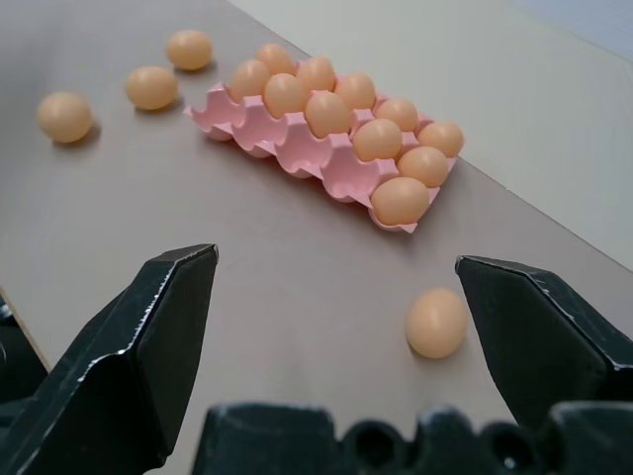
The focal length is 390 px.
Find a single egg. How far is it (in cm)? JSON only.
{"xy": [435, 322], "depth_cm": 24.4}
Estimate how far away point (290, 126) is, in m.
0.338
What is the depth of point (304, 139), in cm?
34.2
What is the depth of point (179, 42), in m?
0.403
